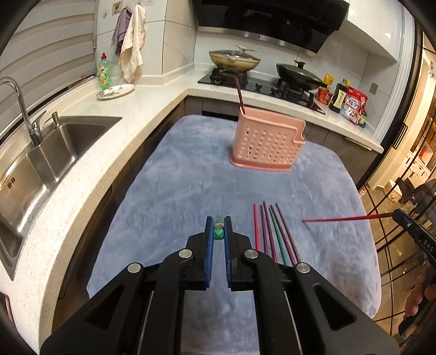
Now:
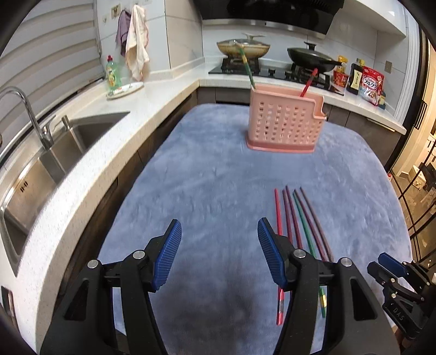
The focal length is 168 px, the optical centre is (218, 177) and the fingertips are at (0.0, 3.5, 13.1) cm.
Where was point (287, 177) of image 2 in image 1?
[265, 193]
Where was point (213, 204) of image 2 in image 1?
[200, 215]
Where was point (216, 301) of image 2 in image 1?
[206, 297]
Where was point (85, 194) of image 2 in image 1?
[84, 201]
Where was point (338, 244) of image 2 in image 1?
[307, 253]
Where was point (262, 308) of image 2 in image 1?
[243, 303]
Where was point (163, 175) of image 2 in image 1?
[154, 185]
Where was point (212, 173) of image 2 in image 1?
[199, 186]
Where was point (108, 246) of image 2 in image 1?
[106, 250]
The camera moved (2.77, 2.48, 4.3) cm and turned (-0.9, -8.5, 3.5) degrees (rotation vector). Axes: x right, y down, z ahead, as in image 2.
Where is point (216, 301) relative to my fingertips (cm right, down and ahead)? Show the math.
Same point in image 1: (206, 297)
Lens distortion: large, but it mostly cancels out here
Without the rotation = (206, 297) rotated by (0.9, 8.5, -3.5) degrees = (238, 293)
Shift in x = 238 − 216 = 22 px
Pixels from centre = 238 − 218 = 20 px
Depth = (focal length × move right − pixels from centre × move ahead) / shift = (168 × 2.77 − 20 × 4.3) / 22 = (465.36 − 86) / 22 = 379.36 / 22 = 17.2 cm
Right of the camera ≈ -0.2 cm
Down from the camera ≈ 15.9 cm
Offset = (right, down, depth) − fingertips = (-0.2, 15.9, 17.2) − (0.0, 3.5, 13.1) = (-0.2, 12.4, 4.1) cm
Would closing now pinch that exact spot? no
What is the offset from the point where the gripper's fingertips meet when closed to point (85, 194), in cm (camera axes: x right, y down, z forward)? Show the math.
Same point in image 1: (84, 201)
Lens distortion: large, but it mostly cancels out here
Without the rotation = (84, 201) rotated by (0.9, 8.5, -3.5) degrees = (122, 203)
Shift in x = 122 − 85 = 37 px
Pixels from centre = 122 − 218 = -96 px
Depth = (focal length × move right − pixels from centre × move ahead) / shift = (168 × 2.77 − (-96) × 4.3) / 37 = (465.36 − (-412.8)) / 37 = 878.16 / 37 = 23.7 cm
Right of the camera ≈ -24.5 cm
Down from the camera ≈ 3.2 cm
Offset = (right, down, depth) − fingertips = (-24.5, 3.2, 23.7) − (0.0, 3.5, 13.1) = (-24.5, -0.3, 10.6) cm
Would closing now pinch that exact spot? no
